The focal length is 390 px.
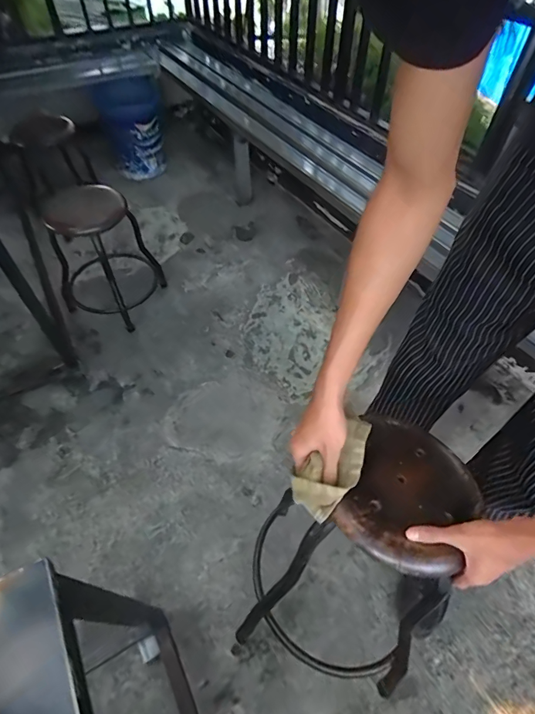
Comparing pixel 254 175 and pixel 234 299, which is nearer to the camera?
pixel 234 299

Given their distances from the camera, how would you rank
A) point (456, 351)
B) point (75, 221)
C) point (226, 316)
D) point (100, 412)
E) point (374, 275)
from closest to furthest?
point (374, 275) < point (456, 351) < point (75, 221) < point (100, 412) < point (226, 316)

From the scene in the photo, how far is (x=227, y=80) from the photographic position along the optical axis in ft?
6.770

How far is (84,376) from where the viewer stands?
126.8cm

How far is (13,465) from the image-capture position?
1.078m

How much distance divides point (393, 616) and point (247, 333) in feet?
3.026

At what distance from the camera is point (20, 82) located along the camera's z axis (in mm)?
1600

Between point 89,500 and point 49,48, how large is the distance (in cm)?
200.4

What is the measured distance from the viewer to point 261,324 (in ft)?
4.709

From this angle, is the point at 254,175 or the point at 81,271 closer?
the point at 81,271

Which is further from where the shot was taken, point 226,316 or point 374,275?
point 226,316

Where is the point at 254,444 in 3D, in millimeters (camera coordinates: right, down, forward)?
(-39, 262, 1163)

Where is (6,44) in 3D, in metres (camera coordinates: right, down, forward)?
(-1.052, -1.258, 1.572)

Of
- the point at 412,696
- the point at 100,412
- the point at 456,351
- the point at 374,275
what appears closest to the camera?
the point at 374,275

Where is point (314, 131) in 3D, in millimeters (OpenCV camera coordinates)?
(201, -958, 1660)

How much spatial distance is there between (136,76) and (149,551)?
2185mm

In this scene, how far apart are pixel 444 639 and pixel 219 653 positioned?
0.513 m

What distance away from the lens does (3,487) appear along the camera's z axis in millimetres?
1046

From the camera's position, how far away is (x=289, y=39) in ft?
5.416

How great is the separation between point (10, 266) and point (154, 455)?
0.632m

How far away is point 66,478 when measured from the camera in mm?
1079

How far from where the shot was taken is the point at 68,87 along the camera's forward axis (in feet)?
5.532

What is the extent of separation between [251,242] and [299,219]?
0.955 ft
